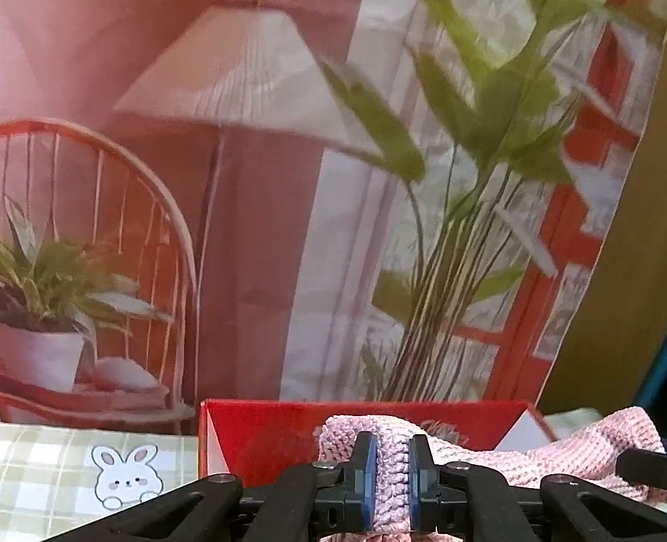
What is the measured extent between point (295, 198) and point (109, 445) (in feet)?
1.087

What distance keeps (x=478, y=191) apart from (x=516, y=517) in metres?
0.472

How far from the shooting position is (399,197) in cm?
49.6

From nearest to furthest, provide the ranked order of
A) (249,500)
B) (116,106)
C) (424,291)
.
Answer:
1. (249,500)
2. (116,106)
3. (424,291)

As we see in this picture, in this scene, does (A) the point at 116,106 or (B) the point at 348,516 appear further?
(A) the point at 116,106

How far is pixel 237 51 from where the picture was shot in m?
0.416

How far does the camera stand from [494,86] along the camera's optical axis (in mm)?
455

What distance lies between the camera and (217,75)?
0.423m

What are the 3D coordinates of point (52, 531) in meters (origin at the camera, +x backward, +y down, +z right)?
(-0.309, 0.219, -0.260)

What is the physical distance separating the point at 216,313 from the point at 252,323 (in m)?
0.044

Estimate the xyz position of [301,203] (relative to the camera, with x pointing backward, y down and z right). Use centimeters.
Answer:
(-48.7, -7.1, -3.5)

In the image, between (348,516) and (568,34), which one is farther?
(568,34)

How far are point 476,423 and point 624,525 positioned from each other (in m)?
0.358

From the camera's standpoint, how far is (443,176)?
1.617 ft

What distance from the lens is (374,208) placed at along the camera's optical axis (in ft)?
1.636

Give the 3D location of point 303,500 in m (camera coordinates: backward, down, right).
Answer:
(-0.080, 0.043, -0.006)

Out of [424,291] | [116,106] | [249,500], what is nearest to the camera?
[249,500]

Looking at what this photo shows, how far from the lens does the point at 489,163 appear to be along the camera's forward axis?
0.489 metres

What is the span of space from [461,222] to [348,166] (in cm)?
14.4

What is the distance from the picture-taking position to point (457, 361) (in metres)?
0.578

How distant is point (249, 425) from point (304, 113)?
0.981ft

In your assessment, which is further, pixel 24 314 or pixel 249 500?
pixel 24 314

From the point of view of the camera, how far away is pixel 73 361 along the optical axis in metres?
0.514
